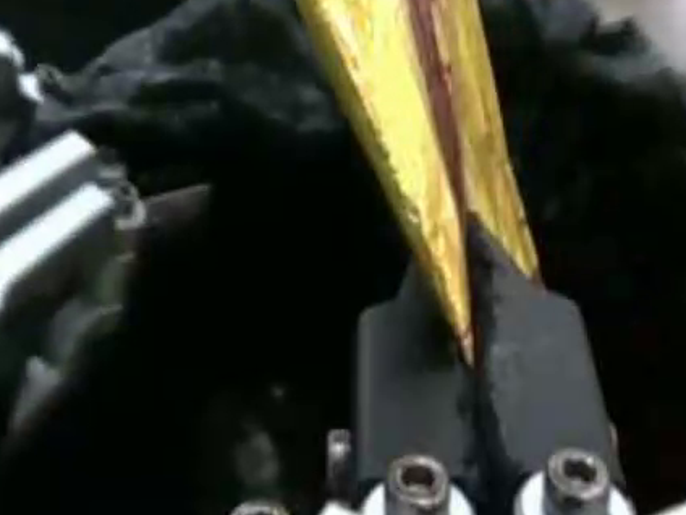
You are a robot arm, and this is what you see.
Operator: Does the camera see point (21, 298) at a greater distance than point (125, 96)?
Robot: no
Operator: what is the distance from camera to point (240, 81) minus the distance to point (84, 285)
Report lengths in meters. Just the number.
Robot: 0.029
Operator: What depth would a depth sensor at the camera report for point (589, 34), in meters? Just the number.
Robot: 0.213
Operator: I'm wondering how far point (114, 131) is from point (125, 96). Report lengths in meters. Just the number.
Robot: 0.008
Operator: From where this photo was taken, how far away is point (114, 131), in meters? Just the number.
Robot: 0.175
